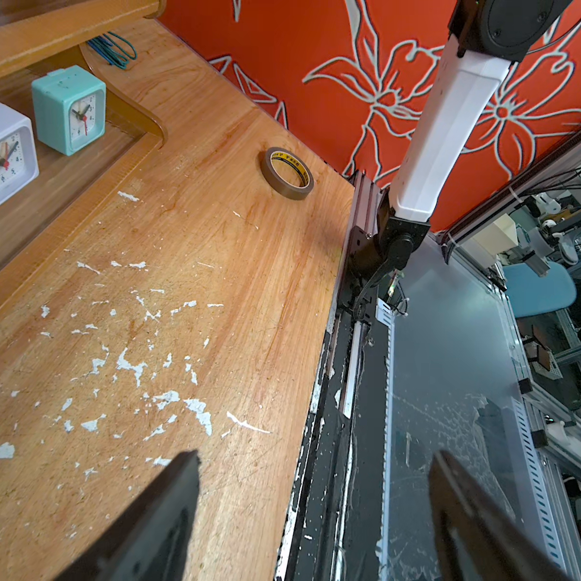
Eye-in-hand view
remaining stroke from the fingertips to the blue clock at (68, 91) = 27.9 cm.
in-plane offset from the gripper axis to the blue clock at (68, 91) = 22.3 cm left and 9.8 cm up.
